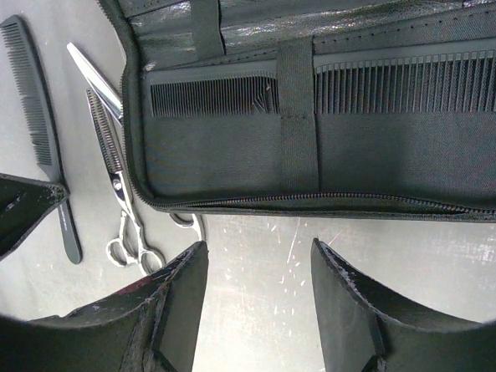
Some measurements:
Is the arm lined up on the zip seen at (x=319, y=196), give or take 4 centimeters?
yep
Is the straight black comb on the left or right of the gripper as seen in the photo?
left
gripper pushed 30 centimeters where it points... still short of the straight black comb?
nope
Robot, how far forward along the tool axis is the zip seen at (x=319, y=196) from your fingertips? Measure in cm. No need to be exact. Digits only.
3
